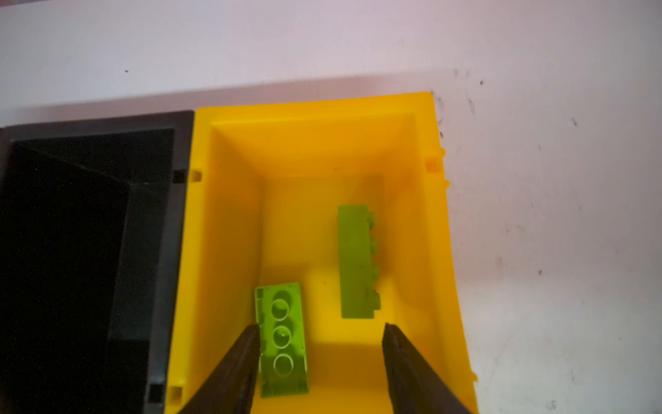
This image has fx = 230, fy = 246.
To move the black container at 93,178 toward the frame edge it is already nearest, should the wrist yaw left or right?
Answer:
right
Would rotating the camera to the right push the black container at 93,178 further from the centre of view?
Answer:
yes
